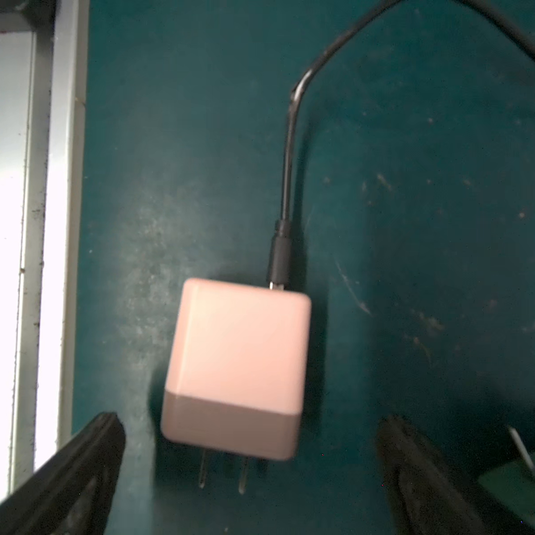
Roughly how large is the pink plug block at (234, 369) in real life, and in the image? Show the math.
Physical span ≈ 4.1 cm
Opposite edges: (169, 360), (305, 379)
Span in pixels = sqrt((305 - 169)^2 + (379 - 360)^2) = 137 px
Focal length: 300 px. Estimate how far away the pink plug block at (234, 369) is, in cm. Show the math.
Distance from the camera = focal length * physical span / span in pixels = 300 * 4.1 / 137 = 9.0 cm
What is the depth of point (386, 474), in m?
0.089
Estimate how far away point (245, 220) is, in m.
0.117
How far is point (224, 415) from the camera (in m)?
0.087
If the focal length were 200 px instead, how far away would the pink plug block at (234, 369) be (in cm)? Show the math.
Distance from the camera = focal length * physical span / span in pixels = 200 * 4.1 / 137 = 6.0 cm
